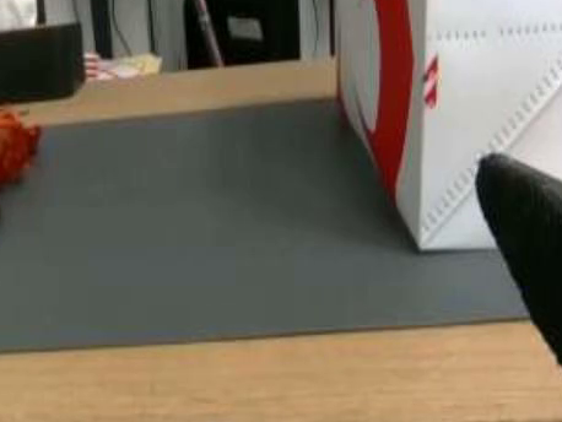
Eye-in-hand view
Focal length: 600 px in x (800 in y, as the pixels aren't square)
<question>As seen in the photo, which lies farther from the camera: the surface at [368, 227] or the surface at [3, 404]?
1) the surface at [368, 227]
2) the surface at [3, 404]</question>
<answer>1</answer>
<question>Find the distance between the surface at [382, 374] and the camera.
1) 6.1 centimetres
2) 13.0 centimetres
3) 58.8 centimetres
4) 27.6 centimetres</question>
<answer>4</answer>
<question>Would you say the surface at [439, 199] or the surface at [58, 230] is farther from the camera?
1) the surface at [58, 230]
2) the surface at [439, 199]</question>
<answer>1</answer>
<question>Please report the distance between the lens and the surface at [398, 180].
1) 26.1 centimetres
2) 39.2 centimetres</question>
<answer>2</answer>
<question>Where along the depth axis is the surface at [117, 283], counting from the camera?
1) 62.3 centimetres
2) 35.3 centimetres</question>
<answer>2</answer>
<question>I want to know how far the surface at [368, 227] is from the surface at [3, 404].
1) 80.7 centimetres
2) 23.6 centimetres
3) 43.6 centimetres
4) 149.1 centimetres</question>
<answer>2</answer>
